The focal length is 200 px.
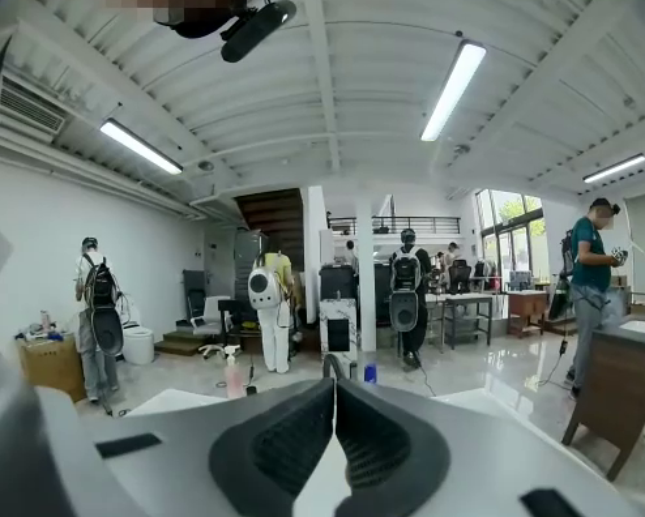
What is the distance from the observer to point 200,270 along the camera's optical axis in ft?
13.01

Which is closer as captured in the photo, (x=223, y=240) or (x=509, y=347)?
(x=509, y=347)

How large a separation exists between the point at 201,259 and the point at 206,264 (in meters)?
0.17

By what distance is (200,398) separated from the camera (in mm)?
668

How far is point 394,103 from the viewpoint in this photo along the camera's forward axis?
1.77 m

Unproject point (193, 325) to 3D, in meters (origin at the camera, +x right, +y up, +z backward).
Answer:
(-1.986, -0.974, -2.630)

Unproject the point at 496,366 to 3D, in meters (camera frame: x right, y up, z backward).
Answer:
(2.043, -1.211, -1.591)

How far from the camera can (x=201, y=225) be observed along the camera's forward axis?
436.7cm

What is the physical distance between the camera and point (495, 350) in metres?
2.01

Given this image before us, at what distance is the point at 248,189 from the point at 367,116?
84.13 inches

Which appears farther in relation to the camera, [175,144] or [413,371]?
[175,144]

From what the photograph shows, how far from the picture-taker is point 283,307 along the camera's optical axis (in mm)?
2217

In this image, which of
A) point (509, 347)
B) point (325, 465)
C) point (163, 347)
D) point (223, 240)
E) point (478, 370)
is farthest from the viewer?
point (223, 240)

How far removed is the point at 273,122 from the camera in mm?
2074

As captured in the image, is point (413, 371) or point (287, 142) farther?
point (287, 142)

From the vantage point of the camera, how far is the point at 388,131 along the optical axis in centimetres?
221.8

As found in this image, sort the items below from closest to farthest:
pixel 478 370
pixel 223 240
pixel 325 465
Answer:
pixel 325 465
pixel 478 370
pixel 223 240

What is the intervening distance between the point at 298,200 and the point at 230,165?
134.8cm

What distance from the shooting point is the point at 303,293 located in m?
3.22

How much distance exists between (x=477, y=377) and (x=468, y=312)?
1.50 metres

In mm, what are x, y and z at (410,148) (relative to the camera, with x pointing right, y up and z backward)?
(1222, 1609, -2518)

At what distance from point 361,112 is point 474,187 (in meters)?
2.39

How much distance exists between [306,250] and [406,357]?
215.8 centimetres
